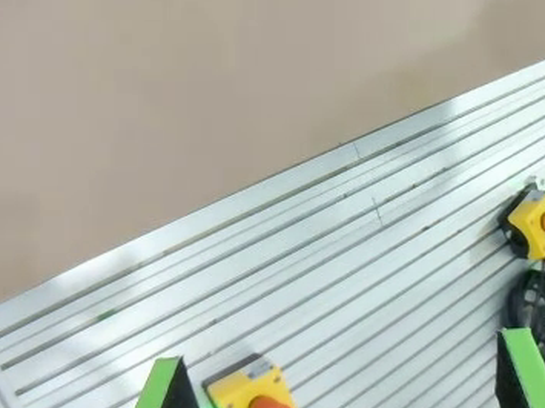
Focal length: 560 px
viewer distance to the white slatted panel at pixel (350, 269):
673 mm
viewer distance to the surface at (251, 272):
616 mm
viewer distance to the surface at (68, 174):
400 mm
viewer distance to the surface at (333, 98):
499 mm
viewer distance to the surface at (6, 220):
380 mm
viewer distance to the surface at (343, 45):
502 mm
